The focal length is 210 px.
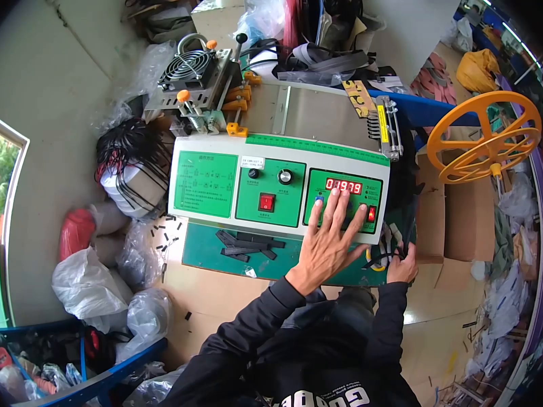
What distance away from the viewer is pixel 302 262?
344 millimetres

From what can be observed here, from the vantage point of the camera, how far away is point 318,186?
34.4 centimetres

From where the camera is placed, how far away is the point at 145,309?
831mm

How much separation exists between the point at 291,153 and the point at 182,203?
8.57 inches

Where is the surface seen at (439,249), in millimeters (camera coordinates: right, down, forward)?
(678, 175, 619)

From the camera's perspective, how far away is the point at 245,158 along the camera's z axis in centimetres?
34.8

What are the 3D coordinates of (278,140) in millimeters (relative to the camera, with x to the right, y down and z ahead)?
(12, -107, 345)

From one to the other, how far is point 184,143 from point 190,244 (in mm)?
251

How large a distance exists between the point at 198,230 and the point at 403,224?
499 millimetres

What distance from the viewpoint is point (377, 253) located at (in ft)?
1.481

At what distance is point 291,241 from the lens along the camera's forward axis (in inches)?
18.61

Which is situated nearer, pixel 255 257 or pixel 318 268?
pixel 318 268

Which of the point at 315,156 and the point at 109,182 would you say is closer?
the point at 315,156

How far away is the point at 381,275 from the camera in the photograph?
1.431 feet

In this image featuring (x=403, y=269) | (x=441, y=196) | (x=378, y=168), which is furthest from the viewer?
(x=441, y=196)

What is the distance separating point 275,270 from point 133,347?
921mm

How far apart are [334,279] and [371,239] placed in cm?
16.6

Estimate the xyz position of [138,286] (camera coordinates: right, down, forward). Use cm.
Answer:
(-81.6, 51.2, 101.9)

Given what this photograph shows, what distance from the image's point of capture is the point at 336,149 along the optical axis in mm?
338

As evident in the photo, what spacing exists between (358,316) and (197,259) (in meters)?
0.481

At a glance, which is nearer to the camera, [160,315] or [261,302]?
[261,302]

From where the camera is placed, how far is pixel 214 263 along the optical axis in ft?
1.530

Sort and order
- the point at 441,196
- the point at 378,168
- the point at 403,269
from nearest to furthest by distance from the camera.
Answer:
the point at 378,168 < the point at 403,269 < the point at 441,196
